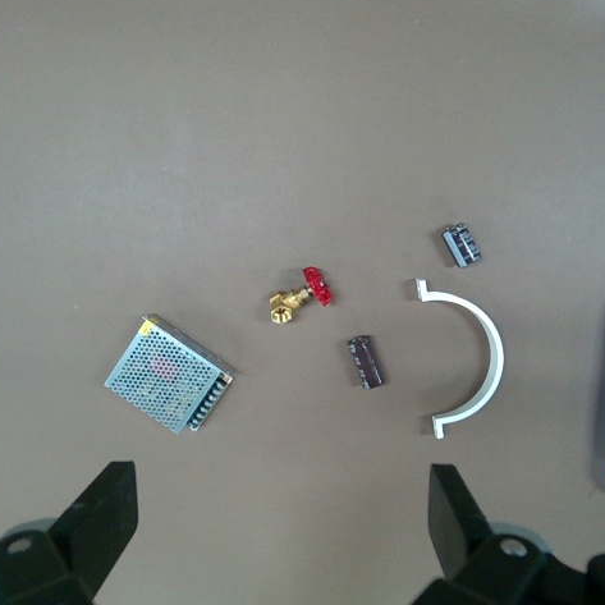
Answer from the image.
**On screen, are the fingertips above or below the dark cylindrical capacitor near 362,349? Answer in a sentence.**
In the camera image, the fingertips are below the dark cylindrical capacitor near 362,349.

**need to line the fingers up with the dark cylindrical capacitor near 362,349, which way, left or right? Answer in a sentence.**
Compared with the jaws, the dark cylindrical capacitor near 362,349 is off to the right.

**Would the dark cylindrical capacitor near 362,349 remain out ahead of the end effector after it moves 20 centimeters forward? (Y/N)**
Y

